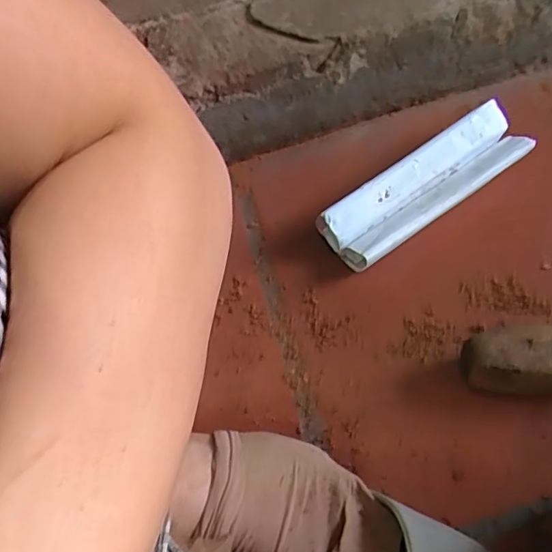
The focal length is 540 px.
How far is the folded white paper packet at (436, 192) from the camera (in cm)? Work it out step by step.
Opposite edges: (330, 247), (508, 123)
True size ~ 20.9 cm
Size in the image = sqrt((508 - 330)**2 + (247 - 123)**2) = 217 px
Depth = focal length * true size / size in the image = 540 * 20.9 / 217 = 52.0 cm
